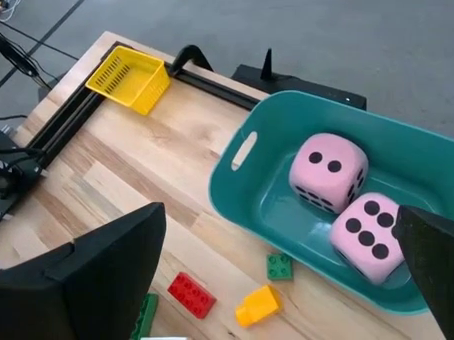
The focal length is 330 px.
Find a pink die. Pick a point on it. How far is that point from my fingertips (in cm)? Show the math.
Where the fingertips would meet: pixel (283, 216), depth ≈ 10.9 cm
Pink die: pixel (328, 170), depth ≈ 40.4 cm
Forward = object depth − fingertip depth = 40.4 − 10.9 = 29.5 cm
Right of the fingertips ≈ 8.4 cm
Down from the fingertips ≈ -0.7 cm
Straight-line distance = √(forward² + right² + down²) = √(29.5² + 8.4² + (-0.7)²) = 30.7 cm
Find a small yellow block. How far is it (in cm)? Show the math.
Pixel: (259, 306)
Opposite edges: (237, 319), (277, 294)
Apparent span = √((277 − 237)² + (319 − 294)²) = 47 px
Actual span ≈ 6.0 cm
Distance = focal length × actual span ÷ apparent span = 330 × 6.0 ÷ 47 = 42.1 cm
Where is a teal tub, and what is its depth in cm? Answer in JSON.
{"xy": [428, 171], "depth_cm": 39.4}
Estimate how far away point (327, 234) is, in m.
0.446
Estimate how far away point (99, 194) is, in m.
0.604
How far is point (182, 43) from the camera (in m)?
2.098
